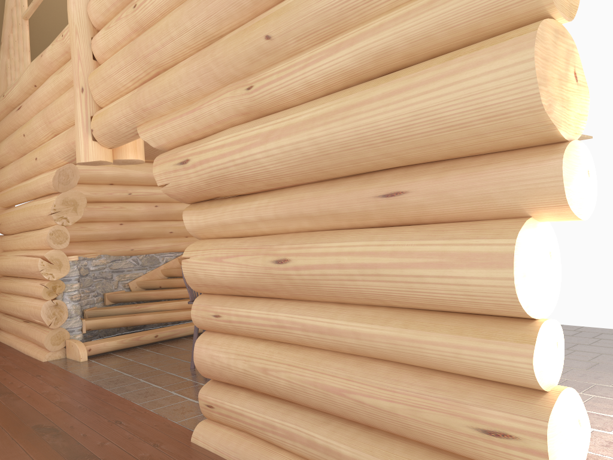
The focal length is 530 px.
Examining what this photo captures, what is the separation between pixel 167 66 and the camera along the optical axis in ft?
15.8

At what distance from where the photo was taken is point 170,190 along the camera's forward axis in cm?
457

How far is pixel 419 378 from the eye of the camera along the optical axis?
107 inches

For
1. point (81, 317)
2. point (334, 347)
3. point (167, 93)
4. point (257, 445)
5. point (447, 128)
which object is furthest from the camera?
point (81, 317)

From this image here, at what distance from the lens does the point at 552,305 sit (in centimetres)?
243

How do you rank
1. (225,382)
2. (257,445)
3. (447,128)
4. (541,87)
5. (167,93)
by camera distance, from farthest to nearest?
(167,93)
(225,382)
(257,445)
(447,128)
(541,87)

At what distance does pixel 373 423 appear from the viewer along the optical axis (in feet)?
9.63

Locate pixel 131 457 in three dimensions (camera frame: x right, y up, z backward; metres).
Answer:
(-1.33, -1.73, -4.05)

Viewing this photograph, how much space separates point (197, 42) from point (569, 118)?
121 inches

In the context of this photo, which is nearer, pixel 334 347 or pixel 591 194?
pixel 591 194

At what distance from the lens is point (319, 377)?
3.19m

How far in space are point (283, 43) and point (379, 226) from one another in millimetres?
1360

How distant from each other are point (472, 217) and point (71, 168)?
6.10 metres

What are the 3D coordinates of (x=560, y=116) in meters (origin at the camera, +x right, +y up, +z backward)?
(1.06, 0.48, -2.22)

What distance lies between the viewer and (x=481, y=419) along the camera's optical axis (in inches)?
93.5

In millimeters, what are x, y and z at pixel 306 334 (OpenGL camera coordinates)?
(2, -652, -3313)

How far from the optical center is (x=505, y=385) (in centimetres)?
242

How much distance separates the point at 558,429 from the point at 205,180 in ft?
9.49

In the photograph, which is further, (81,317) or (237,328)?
(81,317)

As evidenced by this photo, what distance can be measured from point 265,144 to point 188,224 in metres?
1.42

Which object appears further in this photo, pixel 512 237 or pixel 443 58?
pixel 443 58

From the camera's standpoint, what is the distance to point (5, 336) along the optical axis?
962 cm

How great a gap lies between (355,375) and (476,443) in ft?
2.61
